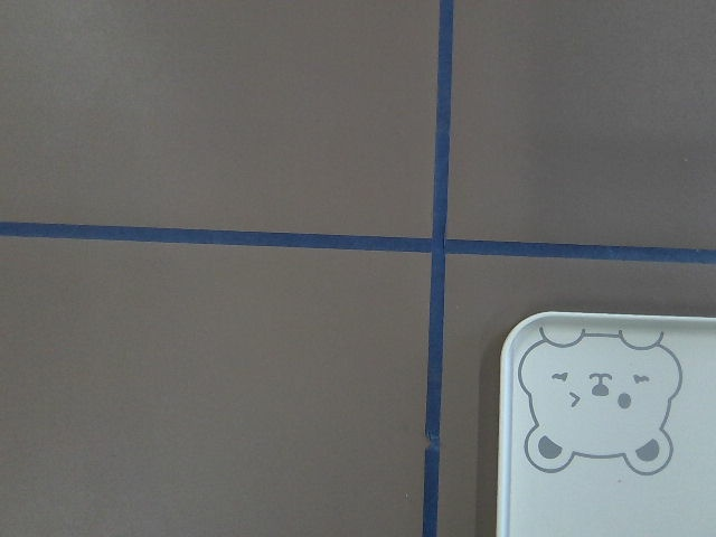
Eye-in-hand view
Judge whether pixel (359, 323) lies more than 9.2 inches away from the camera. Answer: Yep.
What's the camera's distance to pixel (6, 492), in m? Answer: Approx. 0.36 metres.
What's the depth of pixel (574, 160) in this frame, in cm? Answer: Approx. 37 centimetres.
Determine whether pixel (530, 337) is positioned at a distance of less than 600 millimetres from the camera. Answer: Yep.
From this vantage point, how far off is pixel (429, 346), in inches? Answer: Approx. 14 inches.
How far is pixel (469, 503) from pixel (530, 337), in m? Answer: Approx. 0.12 metres.
